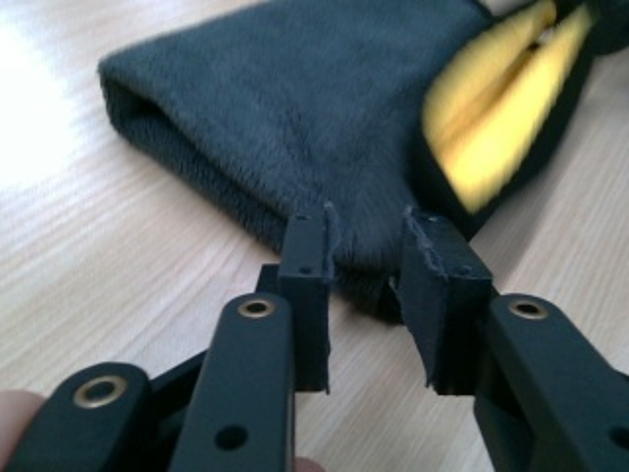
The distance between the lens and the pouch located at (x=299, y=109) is 167 millimeters.
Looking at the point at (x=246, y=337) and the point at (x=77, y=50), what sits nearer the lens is the point at (x=246, y=337).
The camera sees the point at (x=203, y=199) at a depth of 154 millimeters.
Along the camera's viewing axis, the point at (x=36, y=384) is 109 millimeters out.
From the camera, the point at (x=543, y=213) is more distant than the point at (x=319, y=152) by 26 millimeters.
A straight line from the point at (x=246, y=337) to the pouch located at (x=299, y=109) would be 122 millimeters long.
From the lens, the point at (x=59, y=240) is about 136 millimeters away.
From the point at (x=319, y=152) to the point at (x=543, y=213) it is 98 millimeters.
